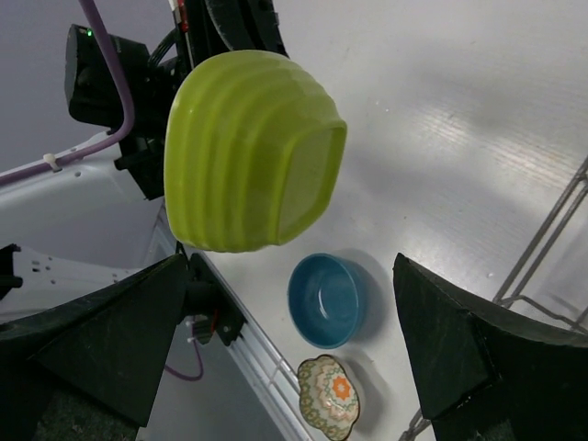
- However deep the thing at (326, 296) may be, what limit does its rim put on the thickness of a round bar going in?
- ~10.8 cm.
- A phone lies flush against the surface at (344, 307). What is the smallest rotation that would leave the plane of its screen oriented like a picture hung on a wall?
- ~86 deg.
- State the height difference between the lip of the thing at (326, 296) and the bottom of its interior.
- ~3.5 cm.
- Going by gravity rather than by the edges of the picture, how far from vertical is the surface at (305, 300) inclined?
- ~33 deg.
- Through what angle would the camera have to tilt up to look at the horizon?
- ~44 deg.
